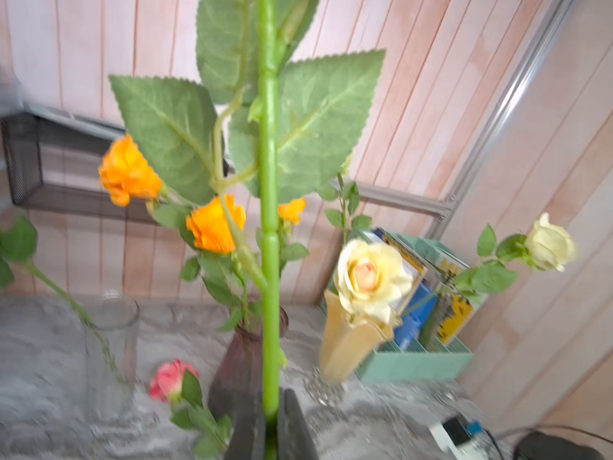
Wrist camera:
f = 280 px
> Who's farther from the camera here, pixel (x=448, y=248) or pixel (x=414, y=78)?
pixel (x=448, y=248)
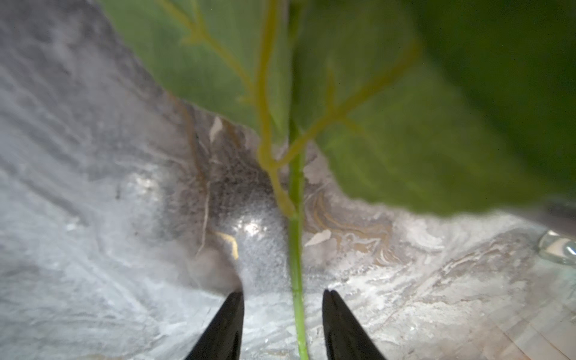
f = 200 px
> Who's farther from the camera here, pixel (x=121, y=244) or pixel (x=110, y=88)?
pixel (x=121, y=244)
